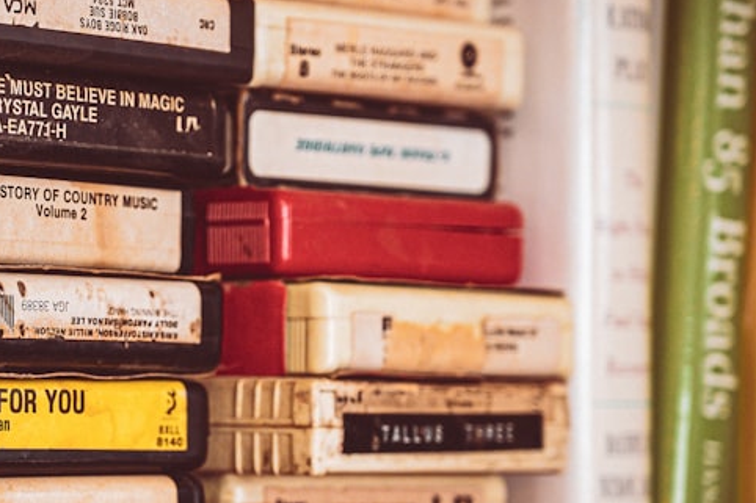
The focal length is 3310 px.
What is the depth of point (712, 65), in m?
1.083
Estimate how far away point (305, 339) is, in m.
0.981
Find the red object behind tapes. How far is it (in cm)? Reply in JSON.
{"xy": [358, 237], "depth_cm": 100.3}
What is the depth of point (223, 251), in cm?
99.7
